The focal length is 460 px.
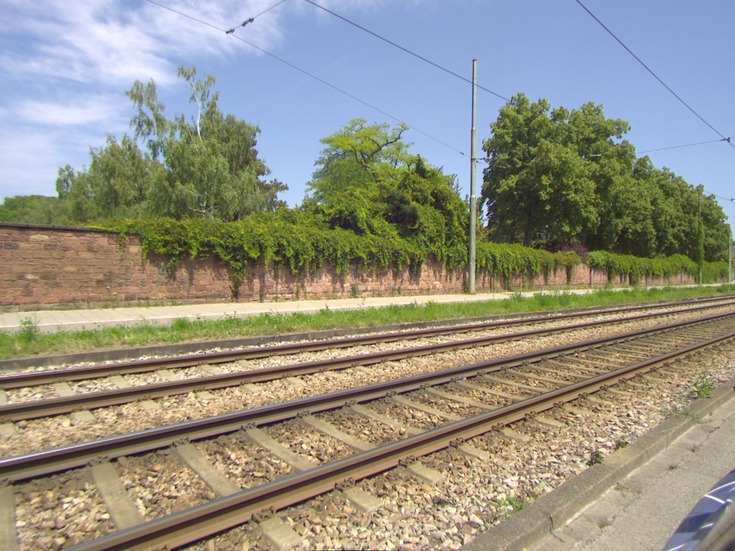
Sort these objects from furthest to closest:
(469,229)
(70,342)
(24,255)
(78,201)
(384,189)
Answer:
(78,201)
(469,229)
(384,189)
(24,255)
(70,342)

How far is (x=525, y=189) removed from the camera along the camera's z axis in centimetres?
3733

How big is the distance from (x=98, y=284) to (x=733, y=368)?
13.9 meters

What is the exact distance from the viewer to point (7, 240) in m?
10.8

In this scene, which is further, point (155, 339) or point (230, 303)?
point (230, 303)

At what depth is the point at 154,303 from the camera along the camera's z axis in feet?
42.8

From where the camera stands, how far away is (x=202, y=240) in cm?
1368

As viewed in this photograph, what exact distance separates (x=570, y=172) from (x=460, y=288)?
56.1ft

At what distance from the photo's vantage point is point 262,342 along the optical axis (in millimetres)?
8787

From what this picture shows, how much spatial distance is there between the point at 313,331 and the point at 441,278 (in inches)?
542

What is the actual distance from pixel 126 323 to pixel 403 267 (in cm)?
1270

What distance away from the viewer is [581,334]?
11.5 metres

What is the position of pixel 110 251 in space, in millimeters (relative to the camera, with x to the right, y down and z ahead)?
(-7051, -629, 12256)

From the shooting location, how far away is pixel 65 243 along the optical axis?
38.0ft

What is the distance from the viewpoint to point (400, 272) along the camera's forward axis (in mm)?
20362

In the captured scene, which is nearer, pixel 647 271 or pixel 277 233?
pixel 277 233

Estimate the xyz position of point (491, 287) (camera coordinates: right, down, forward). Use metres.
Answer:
(6.88, 0.64, 25.67)

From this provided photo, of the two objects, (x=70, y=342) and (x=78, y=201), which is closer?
(x=70, y=342)

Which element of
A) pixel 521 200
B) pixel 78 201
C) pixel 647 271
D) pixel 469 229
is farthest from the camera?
pixel 78 201

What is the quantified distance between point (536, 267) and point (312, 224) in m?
16.4

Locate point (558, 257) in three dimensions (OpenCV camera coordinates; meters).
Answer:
(12.90, -1.16, 31.32)

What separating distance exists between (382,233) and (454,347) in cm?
1116

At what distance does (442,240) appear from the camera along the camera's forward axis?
22.0 metres
